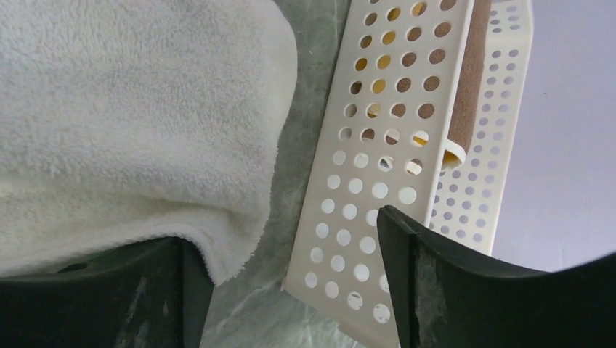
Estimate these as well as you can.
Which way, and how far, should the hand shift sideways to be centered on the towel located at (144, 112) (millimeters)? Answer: 53 millimeters left.
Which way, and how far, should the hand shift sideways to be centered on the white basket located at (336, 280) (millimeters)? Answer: 18 millimeters right.
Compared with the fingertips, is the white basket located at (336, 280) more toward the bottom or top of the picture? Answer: Bottom.
